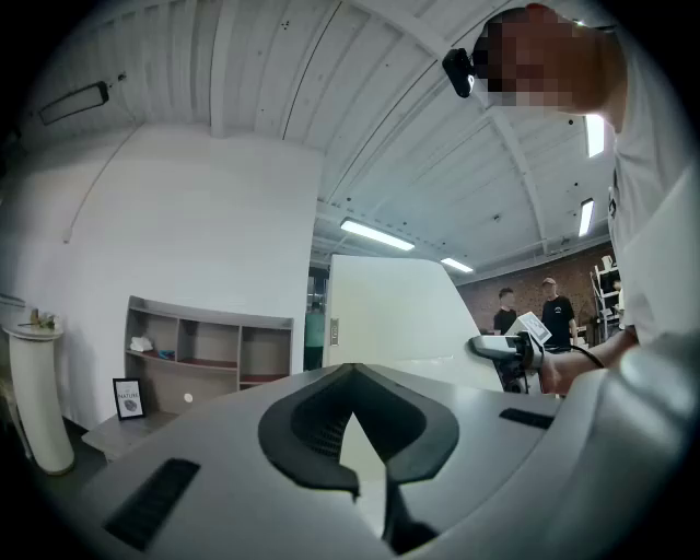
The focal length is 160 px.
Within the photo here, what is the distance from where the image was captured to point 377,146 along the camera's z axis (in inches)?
54.03

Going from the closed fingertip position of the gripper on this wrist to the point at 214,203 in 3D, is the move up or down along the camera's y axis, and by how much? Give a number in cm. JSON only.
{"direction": "up", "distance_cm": 55.8}

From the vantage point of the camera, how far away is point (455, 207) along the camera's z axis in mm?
2117

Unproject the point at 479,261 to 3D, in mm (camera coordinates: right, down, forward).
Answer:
(3614, -484, 3945)

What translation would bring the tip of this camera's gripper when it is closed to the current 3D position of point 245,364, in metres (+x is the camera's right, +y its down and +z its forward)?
(-0.588, 0.419, 0.650)

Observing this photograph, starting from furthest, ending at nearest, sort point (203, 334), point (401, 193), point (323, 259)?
point (323, 259) → point (401, 193) → point (203, 334)

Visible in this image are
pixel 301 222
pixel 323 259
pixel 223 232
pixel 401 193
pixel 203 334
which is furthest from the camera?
pixel 323 259

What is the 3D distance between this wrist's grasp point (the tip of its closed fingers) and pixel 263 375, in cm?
97.2

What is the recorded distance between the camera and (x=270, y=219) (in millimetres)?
1036

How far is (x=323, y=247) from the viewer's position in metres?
3.194

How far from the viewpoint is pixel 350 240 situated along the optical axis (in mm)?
3046

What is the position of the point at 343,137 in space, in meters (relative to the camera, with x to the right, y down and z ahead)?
(-0.066, -1.356, 1.289)

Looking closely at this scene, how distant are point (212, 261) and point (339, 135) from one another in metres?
1.518

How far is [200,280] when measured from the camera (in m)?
0.750

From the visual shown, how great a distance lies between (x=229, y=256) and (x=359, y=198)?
1791 mm

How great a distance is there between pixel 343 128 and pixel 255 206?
1.080m

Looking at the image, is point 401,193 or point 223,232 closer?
point 223,232

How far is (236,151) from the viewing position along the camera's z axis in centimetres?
100.3

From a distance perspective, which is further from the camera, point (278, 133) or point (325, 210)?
point (325, 210)

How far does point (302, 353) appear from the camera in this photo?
92.9cm

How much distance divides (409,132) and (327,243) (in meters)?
2.169

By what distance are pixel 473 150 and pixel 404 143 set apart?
76.1 centimetres

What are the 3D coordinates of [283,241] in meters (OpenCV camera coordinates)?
(-0.450, -0.255, 1.049)

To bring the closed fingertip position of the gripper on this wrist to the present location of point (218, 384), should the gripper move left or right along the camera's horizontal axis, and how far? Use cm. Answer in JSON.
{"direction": "left", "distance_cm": 72.2}

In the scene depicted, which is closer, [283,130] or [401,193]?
[283,130]

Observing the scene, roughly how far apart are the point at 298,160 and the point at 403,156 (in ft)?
3.520

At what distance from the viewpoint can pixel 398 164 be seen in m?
1.570
